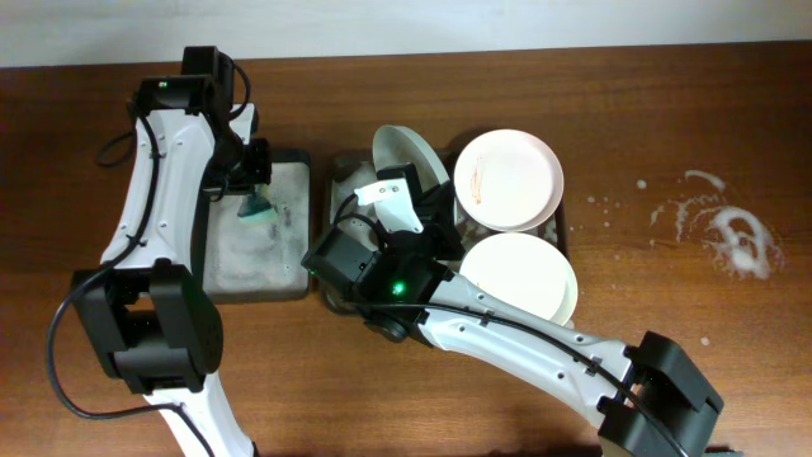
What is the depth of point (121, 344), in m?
0.498
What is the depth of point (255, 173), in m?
0.762
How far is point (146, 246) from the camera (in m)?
0.493
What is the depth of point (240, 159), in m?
0.731
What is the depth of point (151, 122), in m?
0.570
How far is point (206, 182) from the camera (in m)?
0.762
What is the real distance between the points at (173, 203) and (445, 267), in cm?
25.5
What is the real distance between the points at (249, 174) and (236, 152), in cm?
5.1
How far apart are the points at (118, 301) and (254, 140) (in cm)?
31.5
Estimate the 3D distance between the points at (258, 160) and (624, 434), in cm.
55.3
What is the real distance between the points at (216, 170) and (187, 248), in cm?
20.7
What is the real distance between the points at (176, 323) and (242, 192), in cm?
32.1
